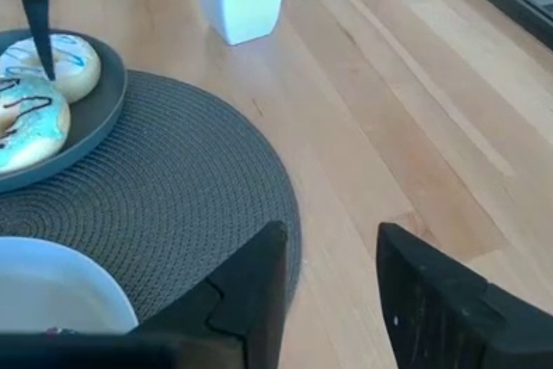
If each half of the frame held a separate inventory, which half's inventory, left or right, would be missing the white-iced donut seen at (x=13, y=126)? Right.
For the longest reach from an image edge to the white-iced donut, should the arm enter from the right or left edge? Right.
